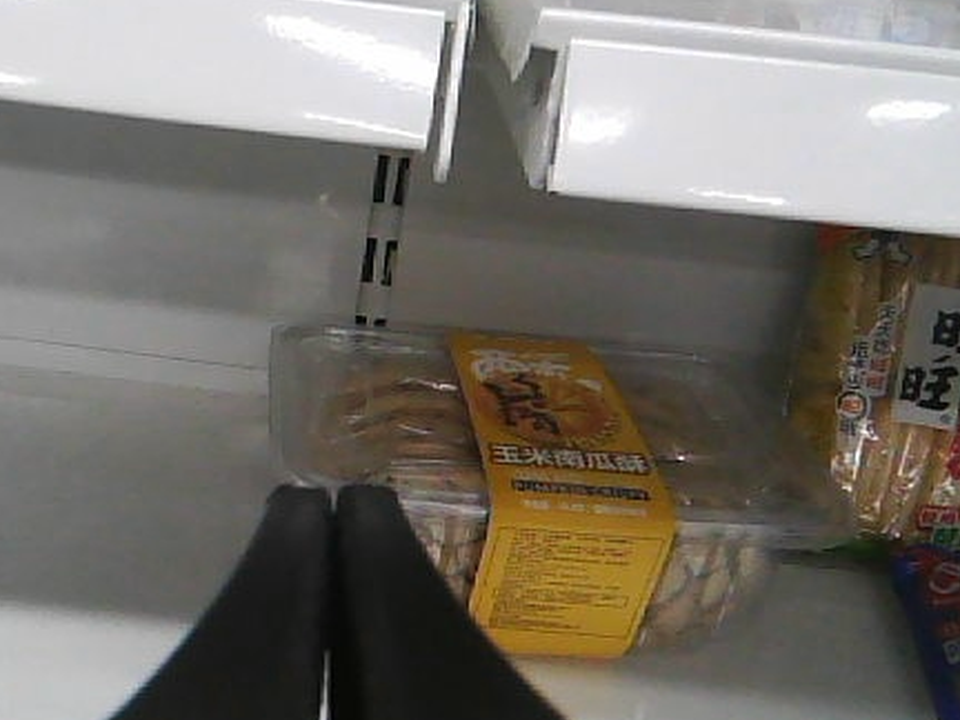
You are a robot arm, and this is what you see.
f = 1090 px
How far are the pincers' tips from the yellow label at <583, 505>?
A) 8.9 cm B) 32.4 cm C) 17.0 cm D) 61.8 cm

B

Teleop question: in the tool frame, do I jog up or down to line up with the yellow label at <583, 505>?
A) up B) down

B

